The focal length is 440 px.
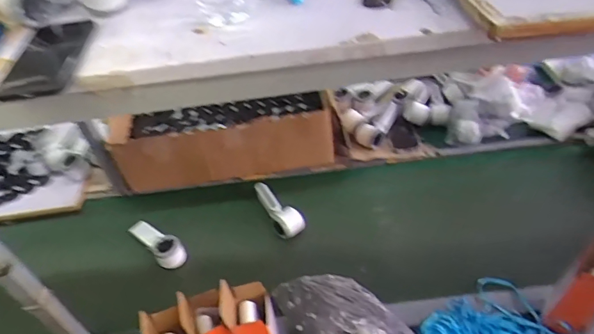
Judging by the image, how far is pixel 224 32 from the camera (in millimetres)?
540

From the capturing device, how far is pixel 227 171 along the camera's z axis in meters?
1.23

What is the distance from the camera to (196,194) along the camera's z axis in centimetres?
125.7

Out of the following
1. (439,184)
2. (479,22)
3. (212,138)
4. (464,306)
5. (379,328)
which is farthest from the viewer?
(439,184)

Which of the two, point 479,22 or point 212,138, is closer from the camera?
point 479,22

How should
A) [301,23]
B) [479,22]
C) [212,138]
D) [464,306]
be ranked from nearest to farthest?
[479,22], [301,23], [464,306], [212,138]

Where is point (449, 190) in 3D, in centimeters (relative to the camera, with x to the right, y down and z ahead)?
(44.5, 7.0, 128.5)

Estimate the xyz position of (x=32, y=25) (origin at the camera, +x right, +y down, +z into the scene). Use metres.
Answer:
(-0.365, -0.195, 0.605)

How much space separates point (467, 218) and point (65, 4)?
1.10 metres

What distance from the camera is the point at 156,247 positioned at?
1023mm

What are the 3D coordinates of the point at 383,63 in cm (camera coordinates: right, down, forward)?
(10.2, -12.3, 51.9)

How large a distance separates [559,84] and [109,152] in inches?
58.05

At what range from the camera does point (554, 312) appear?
0.88 meters

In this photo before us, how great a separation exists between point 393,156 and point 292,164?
0.30 metres

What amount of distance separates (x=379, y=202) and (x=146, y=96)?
86.6 centimetres

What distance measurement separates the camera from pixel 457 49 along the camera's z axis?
0.52 metres

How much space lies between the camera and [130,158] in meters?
1.16

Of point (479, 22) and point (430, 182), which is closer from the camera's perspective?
point (479, 22)

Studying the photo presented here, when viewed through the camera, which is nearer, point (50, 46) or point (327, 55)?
point (327, 55)

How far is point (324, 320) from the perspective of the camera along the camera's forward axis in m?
0.80

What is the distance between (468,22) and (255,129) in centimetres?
71.9

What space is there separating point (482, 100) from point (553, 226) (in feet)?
1.45

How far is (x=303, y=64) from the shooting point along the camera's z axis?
50.3 centimetres
